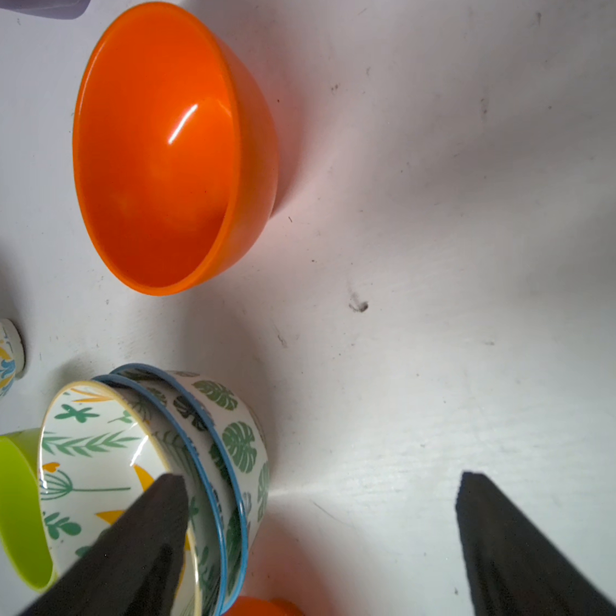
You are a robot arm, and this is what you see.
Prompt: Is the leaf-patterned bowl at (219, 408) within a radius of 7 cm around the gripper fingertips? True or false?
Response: False

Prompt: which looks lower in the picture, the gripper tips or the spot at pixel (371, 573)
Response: The spot at pixel (371, 573)

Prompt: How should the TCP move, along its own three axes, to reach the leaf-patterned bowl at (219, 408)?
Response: Left by 4.9 cm, then down by 4.0 cm, then forward by 6.9 cm

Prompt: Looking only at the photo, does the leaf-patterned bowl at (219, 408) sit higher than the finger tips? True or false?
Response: True

